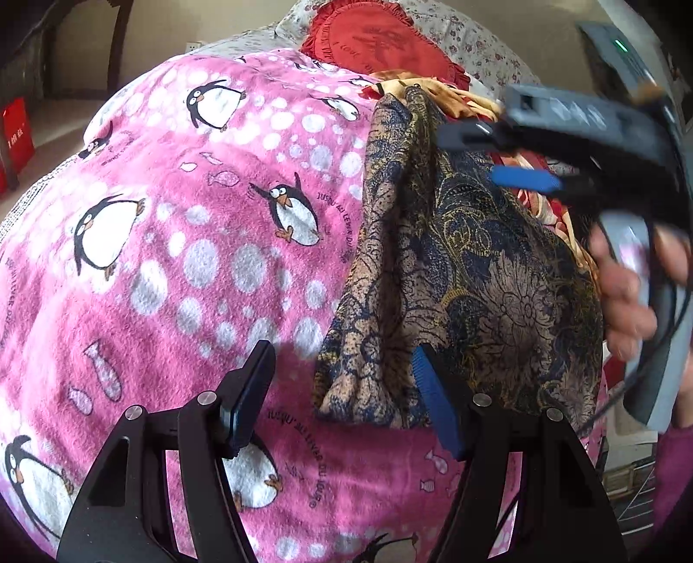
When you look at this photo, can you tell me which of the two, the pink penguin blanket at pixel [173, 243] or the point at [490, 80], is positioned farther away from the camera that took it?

point at [490, 80]

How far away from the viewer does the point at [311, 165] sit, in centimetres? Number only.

17.6

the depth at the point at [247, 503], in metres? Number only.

0.084

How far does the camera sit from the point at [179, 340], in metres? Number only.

0.096

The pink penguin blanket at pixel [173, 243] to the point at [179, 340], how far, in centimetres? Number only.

4.5

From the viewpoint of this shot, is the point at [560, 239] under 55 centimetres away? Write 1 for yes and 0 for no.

1

